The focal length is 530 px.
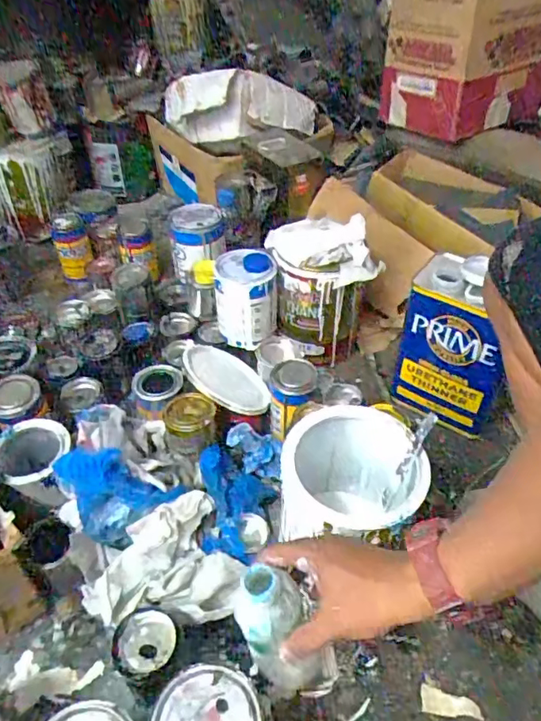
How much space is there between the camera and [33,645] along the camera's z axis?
642 mm

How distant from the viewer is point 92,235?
1.082 metres

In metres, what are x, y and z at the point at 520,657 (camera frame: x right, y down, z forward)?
(0.294, 0.349, 0.625)

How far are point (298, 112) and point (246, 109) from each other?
135mm

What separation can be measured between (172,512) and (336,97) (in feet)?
3.248

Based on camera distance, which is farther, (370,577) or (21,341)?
(21,341)

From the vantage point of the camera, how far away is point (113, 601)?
2.049ft

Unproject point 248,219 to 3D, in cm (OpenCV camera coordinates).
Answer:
(-4.4, -28.6, 107.6)

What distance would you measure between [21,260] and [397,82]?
0.869 metres

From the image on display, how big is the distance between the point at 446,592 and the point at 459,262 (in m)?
0.510

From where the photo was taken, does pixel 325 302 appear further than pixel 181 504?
Yes

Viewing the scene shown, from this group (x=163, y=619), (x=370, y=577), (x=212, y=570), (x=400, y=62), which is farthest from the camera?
(x=400, y=62)

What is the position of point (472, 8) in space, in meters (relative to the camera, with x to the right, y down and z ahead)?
(0.394, -0.688, 1.039)

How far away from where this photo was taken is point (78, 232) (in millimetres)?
1083

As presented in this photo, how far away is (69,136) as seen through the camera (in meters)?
1.234

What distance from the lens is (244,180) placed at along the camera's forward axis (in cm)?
104.0

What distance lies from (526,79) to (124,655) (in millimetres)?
1290

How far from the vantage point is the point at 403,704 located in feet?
1.980

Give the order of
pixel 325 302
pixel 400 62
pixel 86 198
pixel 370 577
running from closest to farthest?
pixel 370 577
pixel 325 302
pixel 400 62
pixel 86 198

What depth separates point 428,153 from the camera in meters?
1.163

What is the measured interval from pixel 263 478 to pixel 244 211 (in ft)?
1.806

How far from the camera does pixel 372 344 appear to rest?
1019 mm

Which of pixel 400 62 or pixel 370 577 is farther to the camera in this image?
pixel 400 62
